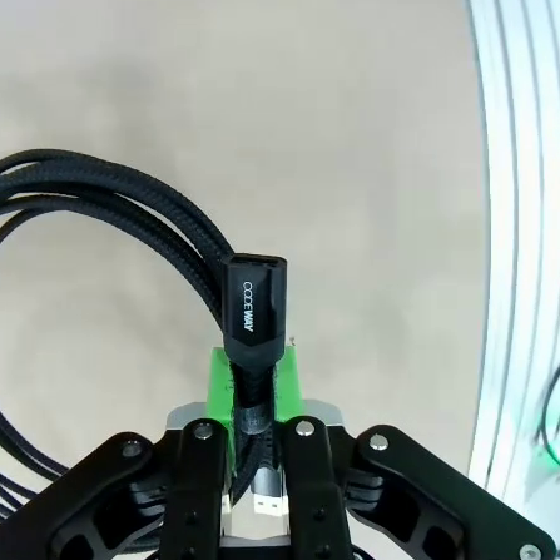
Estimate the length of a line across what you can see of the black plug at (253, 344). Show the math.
Real size ~ 1.7 cm
Edge pixels: (224, 344), (283, 344)
Size in pixels = 283 - 224 = 59 px
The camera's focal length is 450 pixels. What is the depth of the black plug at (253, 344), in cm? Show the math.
Depth = focal length * real size / size in pixels = 450 * 1.7 / 59 = 13.0 cm
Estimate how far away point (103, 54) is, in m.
0.20
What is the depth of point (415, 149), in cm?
21.0
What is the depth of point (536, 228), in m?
0.36
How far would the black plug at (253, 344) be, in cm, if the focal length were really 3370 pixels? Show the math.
Depth = focal length * real size / size in pixels = 3370 * 1.7 / 59 = 97.1 cm
